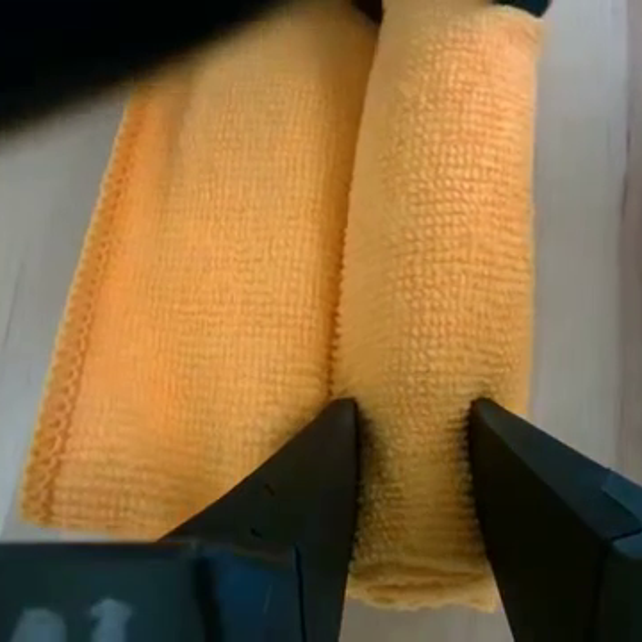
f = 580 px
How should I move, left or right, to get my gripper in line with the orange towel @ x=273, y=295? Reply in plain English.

For the orange towel @ x=273, y=295, it's left.

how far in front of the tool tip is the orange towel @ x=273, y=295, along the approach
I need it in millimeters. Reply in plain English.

About 11 mm, forward only.

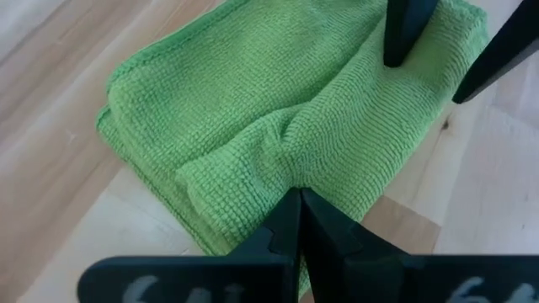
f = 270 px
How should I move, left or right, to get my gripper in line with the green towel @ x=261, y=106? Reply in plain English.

For the green towel, it's left.

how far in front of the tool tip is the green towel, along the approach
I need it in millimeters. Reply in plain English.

About 27 mm, forward only.

